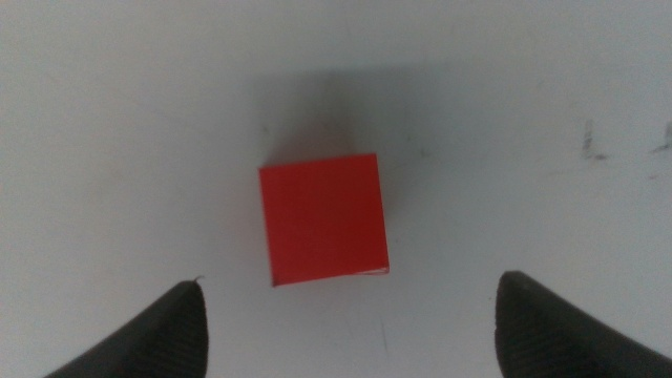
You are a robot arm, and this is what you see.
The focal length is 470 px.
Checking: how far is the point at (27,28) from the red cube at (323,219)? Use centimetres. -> 16.6
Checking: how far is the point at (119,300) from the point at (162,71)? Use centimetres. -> 11.4
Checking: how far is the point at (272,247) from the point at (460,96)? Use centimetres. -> 12.7
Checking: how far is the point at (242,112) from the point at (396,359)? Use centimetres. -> 15.1
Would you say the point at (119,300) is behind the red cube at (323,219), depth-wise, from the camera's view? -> Yes
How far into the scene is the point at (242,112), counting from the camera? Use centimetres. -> 23.5
